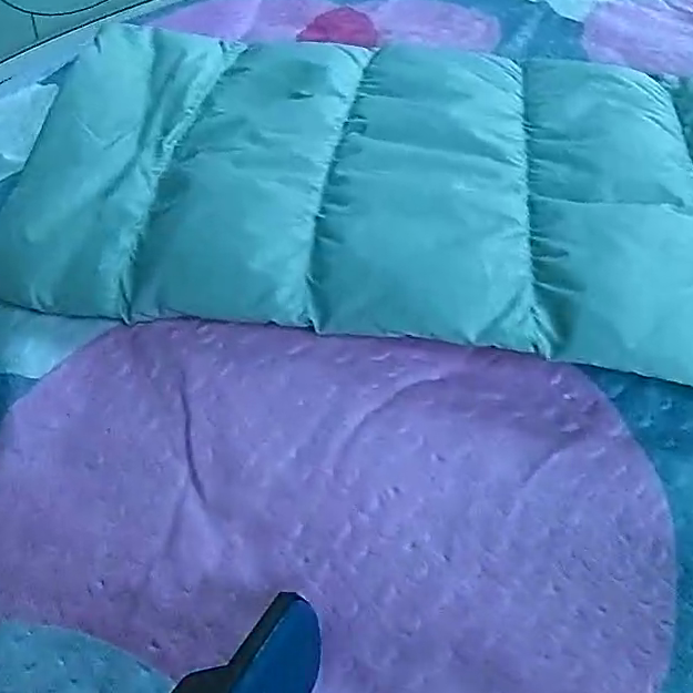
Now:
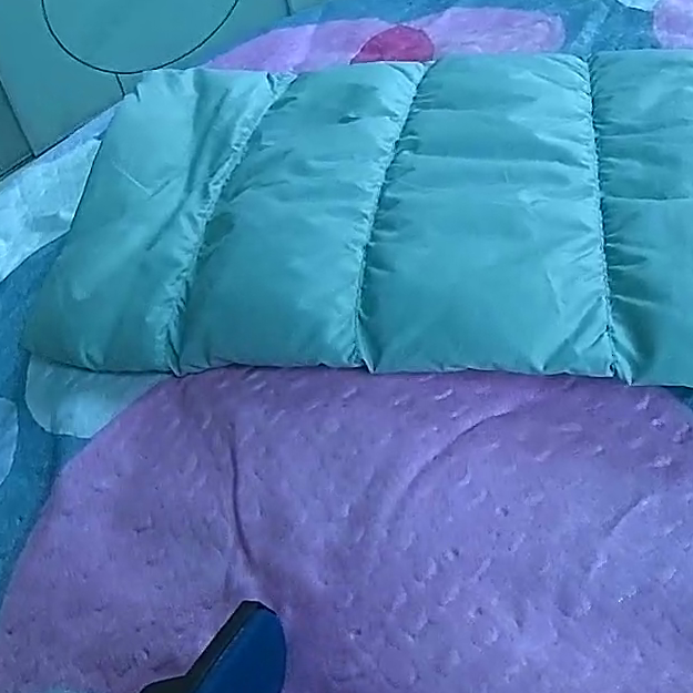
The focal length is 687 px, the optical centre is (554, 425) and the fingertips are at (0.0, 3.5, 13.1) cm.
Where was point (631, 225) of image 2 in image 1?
[555, 222]
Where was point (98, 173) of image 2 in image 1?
[55, 120]
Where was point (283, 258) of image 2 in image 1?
[236, 221]
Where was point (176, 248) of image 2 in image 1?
[130, 201]
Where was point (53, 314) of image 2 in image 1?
[5, 254]
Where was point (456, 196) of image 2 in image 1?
[399, 179]
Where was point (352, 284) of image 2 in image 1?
[302, 251]
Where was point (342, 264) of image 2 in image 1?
[293, 231]
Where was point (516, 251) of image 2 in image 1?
[452, 234]
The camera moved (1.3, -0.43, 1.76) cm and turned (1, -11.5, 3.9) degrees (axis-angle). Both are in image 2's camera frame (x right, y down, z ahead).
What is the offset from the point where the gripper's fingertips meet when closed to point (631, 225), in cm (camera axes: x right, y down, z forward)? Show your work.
Same point in image 1: (555, 222)
Lens distortion: too large to triangulate
Estimated depth ≈ 14.6 cm
Right of the camera ≈ 1.7 cm
Down from the camera ≈ -4.4 cm
Offset = (right, down, depth) - fingertips = (1.7, -4.4, 14.6) - (0.0, 3.5, 13.1) = (1.7, -7.9, 1.5) cm
Between the fingers? no
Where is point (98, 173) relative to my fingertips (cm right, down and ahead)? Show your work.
Same point in image 1: (55, 120)
Lens distortion: too large to triangulate
Estimated depth ≈ 16.2 cm
Right of the camera ≈ -13.7 cm
Down from the camera ≈ -7.6 cm
Offset = (right, down, depth) - fingertips = (-13.7, -7.6, 16.2) - (0.0, 3.5, 13.1) = (-13.7, -11.1, 3.1) cm
Between the fingers? no
